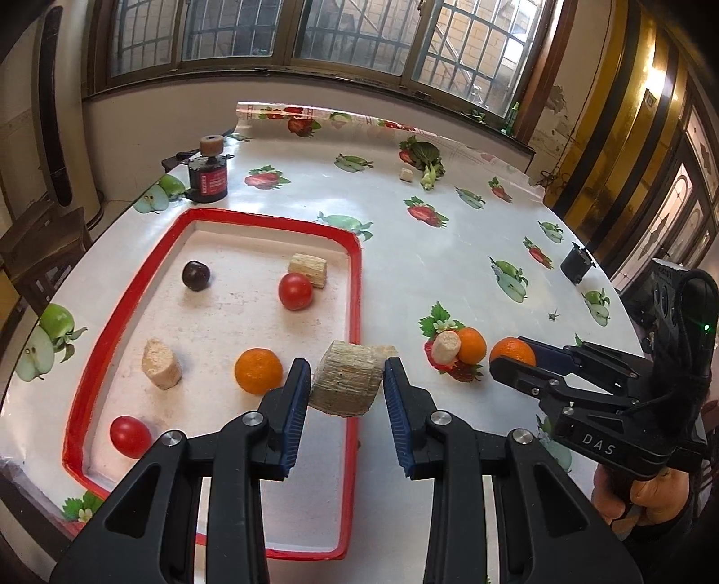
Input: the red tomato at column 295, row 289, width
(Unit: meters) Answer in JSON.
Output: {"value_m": 0.030}
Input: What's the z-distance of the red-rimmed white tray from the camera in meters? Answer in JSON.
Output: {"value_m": 0.219}
